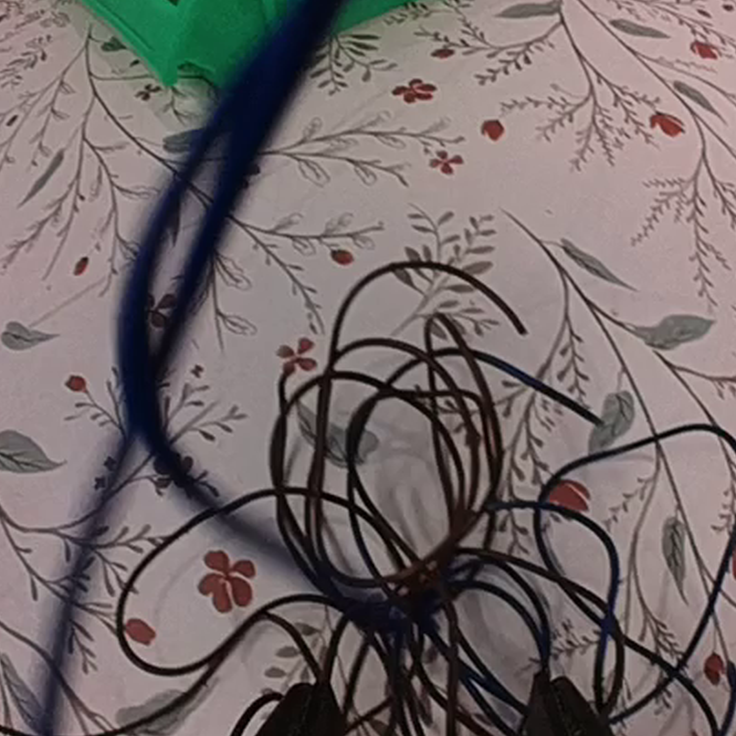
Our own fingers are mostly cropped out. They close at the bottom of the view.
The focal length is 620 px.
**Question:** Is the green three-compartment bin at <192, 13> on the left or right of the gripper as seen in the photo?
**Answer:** left

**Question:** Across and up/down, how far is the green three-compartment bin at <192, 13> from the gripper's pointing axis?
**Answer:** 85 millimeters to the left / 132 millimeters up

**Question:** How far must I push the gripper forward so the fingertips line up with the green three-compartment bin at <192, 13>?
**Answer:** 171 millimeters

